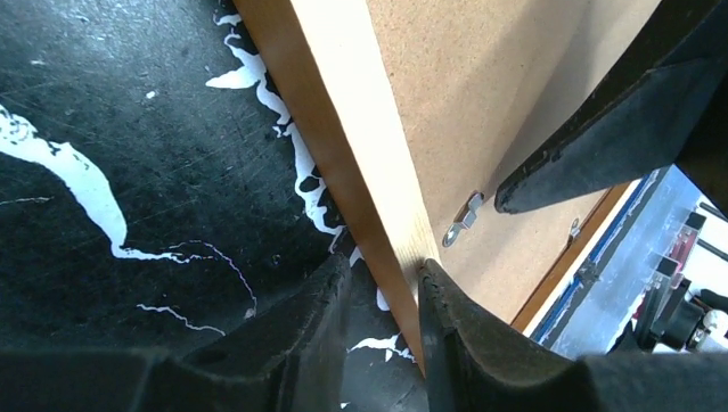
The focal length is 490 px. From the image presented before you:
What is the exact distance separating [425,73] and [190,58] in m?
0.060

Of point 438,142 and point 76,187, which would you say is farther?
point 438,142

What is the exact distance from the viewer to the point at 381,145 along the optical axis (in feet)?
0.368

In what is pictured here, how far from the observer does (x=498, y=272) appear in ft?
0.745

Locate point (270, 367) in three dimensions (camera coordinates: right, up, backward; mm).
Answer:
(-13, -22, -69)

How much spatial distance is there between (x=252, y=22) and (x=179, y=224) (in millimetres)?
44

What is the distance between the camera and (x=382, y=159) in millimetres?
115

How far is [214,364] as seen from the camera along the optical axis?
7.2 centimetres

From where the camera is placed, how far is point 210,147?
4.04 inches

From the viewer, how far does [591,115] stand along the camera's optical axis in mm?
154

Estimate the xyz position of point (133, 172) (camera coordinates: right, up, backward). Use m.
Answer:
(-0.043, 0.006, -0.094)

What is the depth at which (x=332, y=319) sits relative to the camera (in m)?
0.109

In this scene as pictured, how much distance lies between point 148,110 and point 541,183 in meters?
0.128

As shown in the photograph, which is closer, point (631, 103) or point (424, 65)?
point (424, 65)

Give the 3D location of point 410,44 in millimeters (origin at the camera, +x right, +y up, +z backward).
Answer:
(11, 39, -118)

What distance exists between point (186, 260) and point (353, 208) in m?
0.044

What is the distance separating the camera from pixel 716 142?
16.7 cm

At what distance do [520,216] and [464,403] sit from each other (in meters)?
0.163

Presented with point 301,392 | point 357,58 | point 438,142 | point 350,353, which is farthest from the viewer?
point 350,353

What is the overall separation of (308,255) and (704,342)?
47.07 inches

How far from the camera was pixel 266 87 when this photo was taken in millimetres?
106

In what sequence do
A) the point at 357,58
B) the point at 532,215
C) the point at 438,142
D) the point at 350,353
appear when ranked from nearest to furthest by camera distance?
the point at 357,58 < the point at 438,142 < the point at 350,353 < the point at 532,215

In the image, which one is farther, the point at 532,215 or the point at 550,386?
the point at 532,215
